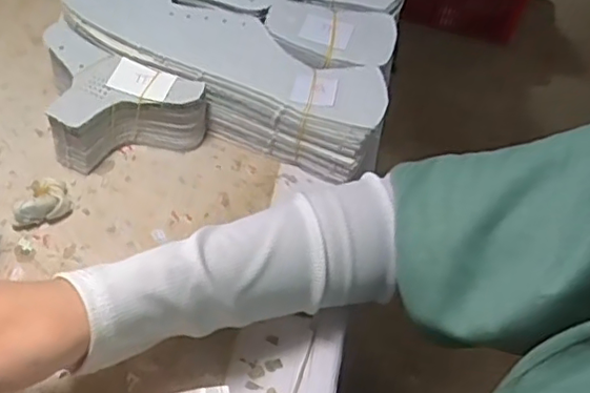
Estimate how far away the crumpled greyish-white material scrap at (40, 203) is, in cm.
43.8
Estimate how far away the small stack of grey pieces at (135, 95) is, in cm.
48.3
